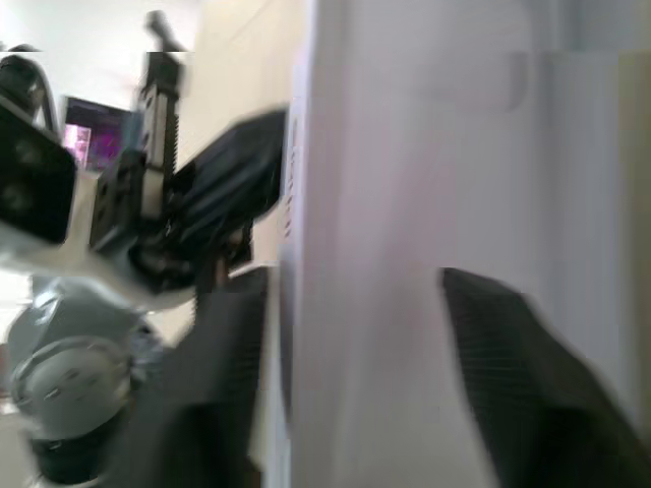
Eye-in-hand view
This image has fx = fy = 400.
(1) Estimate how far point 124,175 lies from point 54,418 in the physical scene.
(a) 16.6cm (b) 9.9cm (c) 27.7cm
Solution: (a)
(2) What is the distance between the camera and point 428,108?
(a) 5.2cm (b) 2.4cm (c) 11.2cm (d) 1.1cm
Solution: (c)
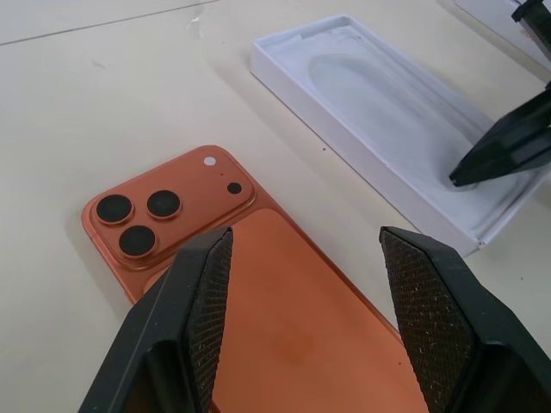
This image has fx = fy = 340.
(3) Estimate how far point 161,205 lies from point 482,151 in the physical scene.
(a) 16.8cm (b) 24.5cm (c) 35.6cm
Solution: (a)
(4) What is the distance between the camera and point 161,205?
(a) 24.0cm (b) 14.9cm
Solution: (b)
